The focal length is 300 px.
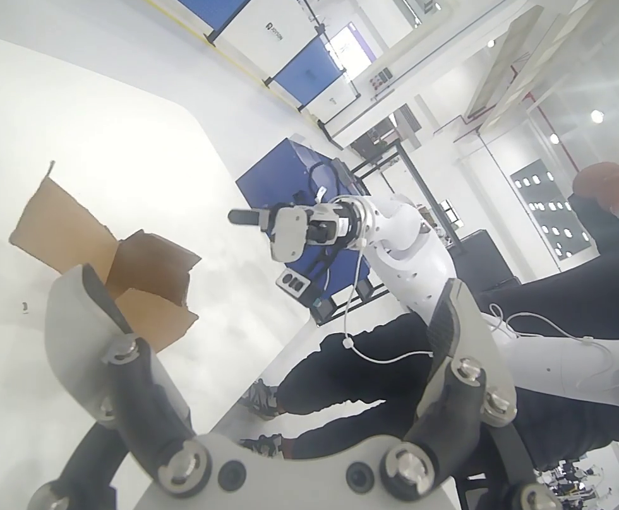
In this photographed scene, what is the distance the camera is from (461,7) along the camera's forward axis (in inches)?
193.68

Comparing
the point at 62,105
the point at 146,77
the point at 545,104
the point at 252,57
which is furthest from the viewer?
the point at 545,104

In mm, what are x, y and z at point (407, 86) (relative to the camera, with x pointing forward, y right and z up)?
(5499, 1744, 3009)

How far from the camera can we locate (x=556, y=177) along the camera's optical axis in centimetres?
589.9

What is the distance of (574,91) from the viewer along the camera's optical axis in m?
5.397

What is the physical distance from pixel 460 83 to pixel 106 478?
7849 mm

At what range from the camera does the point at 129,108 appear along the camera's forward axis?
53.8 centimetres

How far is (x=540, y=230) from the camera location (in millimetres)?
5826

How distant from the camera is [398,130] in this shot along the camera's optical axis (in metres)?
6.666

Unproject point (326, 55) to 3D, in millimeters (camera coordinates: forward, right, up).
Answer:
(4640, 263, 3029)

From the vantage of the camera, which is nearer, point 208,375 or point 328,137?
point 208,375

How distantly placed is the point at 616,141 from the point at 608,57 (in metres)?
1.351

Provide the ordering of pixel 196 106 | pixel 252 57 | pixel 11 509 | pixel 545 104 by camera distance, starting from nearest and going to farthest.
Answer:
pixel 11 509 < pixel 196 106 < pixel 252 57 < pixel 545 104

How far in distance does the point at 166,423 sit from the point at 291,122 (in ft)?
17.292

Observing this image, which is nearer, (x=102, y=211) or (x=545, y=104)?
(x=102, y=211)

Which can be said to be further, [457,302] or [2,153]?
[2,153]

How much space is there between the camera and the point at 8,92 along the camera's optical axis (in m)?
0.345

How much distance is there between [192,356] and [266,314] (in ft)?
0.662

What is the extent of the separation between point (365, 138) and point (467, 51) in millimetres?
2244

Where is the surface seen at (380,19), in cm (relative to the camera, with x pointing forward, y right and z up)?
(577.3, 135.0, 446.9)

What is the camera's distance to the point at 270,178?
784 millimetres

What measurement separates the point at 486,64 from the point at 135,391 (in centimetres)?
797.4

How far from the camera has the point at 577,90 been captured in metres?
5.338
